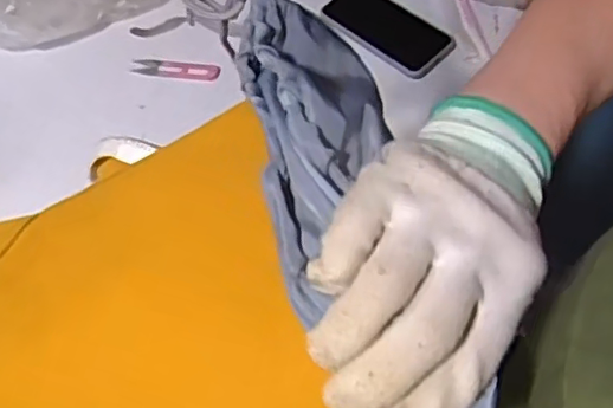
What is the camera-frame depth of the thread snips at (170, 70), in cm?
84.6
